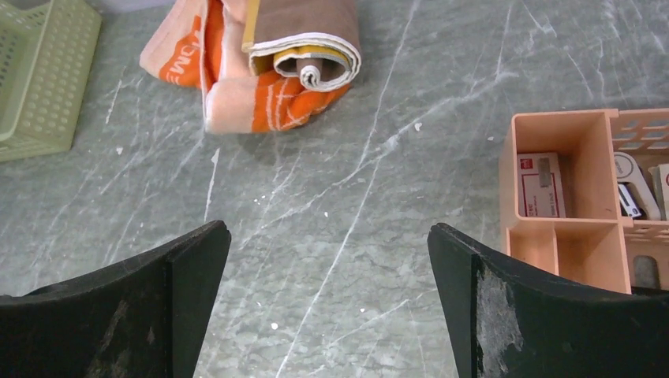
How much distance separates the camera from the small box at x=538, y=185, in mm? Approximately 313 millimeters.
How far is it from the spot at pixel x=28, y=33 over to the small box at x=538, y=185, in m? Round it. It comes to 0.90 meters.
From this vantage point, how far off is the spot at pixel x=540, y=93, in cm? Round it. 35 centimeters from the camera.
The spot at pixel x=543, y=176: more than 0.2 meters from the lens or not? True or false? true
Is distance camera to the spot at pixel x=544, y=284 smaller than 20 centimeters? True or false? true
